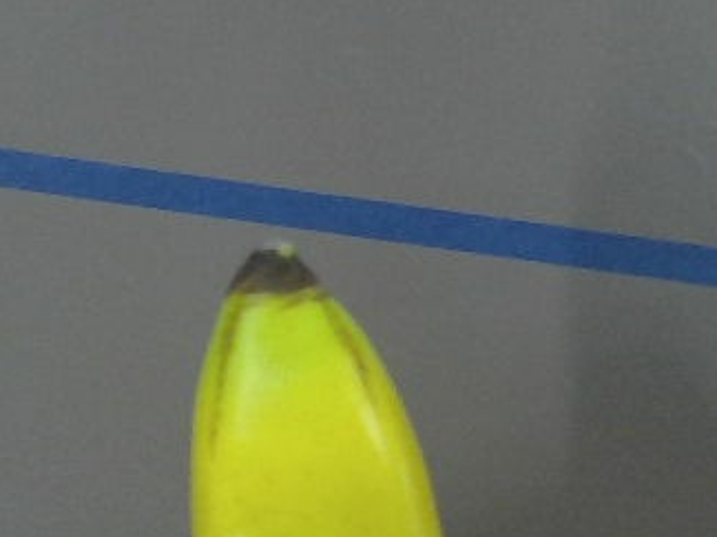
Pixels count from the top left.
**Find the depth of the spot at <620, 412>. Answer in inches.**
approx. 10.3 inches

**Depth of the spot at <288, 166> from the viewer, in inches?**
approx. 10.5 inches

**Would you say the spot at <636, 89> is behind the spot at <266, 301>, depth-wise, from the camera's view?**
yes

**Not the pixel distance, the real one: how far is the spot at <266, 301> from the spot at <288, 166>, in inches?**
approx. 5.0 inches

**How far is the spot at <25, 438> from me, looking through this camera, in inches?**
approx. 10.0 inches

